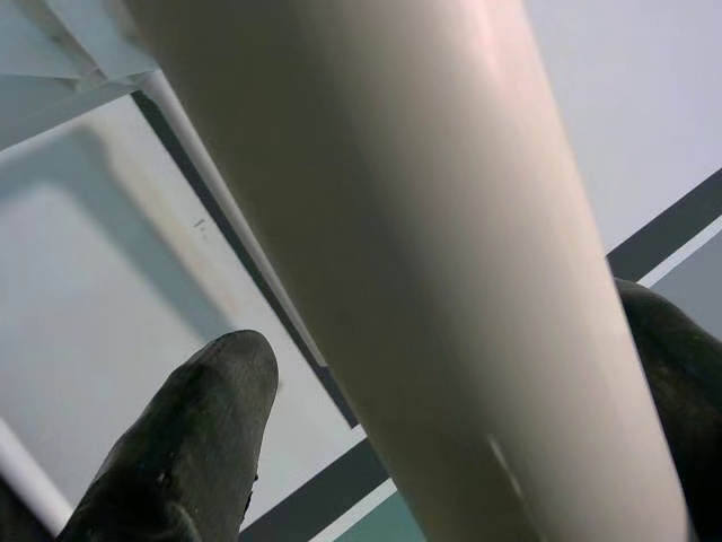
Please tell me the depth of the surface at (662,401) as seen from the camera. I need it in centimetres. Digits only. 6.4
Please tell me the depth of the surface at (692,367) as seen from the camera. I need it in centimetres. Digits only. 6.3
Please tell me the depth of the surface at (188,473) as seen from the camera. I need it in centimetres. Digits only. 6.2
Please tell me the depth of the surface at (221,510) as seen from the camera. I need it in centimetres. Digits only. 6.8
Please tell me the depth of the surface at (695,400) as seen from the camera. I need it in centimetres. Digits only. 6.1
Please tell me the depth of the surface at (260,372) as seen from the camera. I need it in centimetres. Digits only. 9.3
